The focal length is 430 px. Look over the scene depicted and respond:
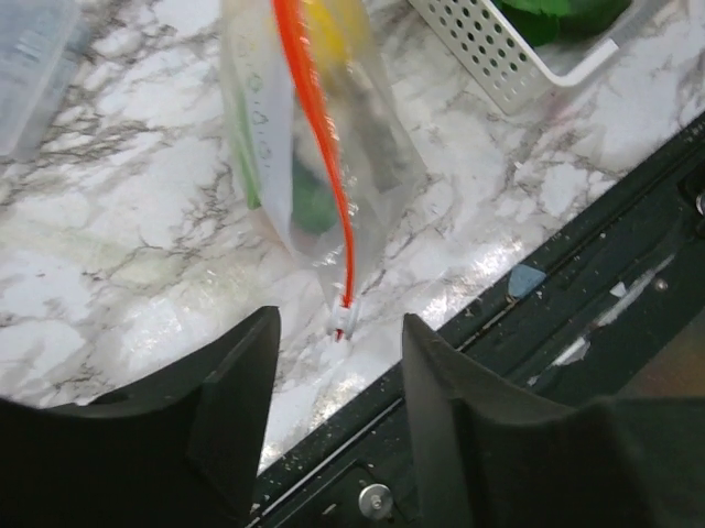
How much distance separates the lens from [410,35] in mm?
401

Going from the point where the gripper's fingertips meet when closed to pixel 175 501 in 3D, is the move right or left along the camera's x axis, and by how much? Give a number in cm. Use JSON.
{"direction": "left", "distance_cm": 2.3}

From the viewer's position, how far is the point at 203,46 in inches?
14.73

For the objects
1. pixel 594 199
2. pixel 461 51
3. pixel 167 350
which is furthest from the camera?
pixel 594 199

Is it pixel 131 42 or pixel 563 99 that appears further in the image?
pixel 563 99

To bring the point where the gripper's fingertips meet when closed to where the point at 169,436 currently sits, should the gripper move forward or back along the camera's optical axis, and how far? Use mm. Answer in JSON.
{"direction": "back", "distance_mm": 86}

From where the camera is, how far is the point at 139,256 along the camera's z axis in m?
0.35

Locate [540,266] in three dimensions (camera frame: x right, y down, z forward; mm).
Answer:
(175, -2, 406)

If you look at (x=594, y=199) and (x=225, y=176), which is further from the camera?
(x=594, y=199)

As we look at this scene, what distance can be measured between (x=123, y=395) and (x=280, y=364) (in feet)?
0.98

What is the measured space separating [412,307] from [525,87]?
20.8cm

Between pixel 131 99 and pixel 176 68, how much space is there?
4.7 cm

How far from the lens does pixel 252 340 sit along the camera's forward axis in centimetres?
10.9

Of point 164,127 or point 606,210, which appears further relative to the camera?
point 606,210

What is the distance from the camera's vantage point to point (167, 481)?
0.06 metres

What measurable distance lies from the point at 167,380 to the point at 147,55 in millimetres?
378

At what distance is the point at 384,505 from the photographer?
0.37 m

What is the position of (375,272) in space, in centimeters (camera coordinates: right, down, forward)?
(1.7, 0.3, 38.1)

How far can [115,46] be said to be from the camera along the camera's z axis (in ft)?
1.19

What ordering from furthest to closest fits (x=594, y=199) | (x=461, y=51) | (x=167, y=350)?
1. (x=594, y=199)
2. (x=461, y=51)
3. (x=167, y=350)

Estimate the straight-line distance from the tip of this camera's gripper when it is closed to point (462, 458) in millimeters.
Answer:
91

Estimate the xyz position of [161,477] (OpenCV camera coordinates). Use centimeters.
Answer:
(-2.8, 3.0, 6.2)

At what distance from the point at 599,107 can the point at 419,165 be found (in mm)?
198

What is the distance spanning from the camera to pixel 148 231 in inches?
14.08

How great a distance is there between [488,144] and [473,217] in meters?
0.07

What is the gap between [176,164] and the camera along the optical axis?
36.4cm

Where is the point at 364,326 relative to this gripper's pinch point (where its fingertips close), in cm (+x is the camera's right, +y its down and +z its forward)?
(1.4, 3.1, 22.8)
